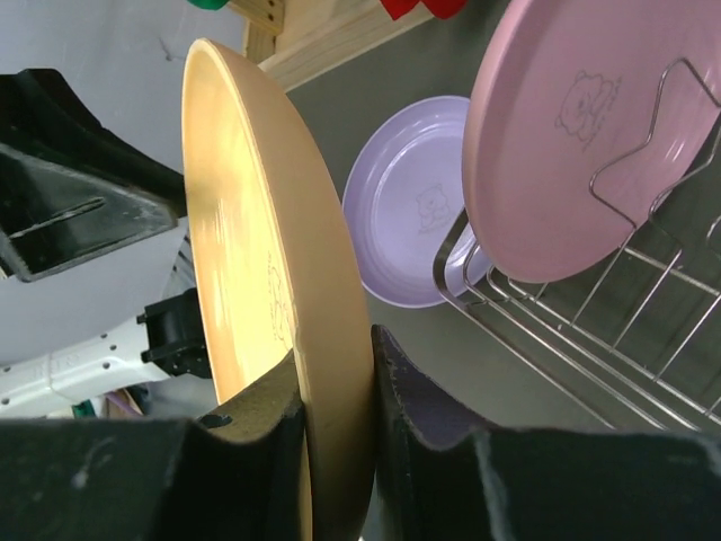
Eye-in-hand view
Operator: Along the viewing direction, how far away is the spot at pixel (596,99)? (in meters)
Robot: Approximately 0.242 m
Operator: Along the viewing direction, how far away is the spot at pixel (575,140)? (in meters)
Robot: Approximately 0.250 m
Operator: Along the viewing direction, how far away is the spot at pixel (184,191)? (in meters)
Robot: Approximately 0.244 m
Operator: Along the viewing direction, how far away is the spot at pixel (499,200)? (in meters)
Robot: Approximately 0.233 m
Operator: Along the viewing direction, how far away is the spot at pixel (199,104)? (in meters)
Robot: Approximately 0.186 m
